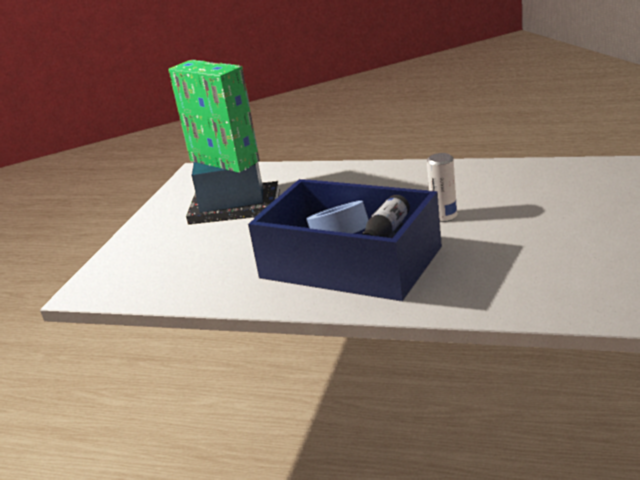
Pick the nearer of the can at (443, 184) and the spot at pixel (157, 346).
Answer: The can at (443, 184).
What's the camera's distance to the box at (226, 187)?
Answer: 5.9 ft.
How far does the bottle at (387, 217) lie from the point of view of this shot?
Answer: 4.8 ft.
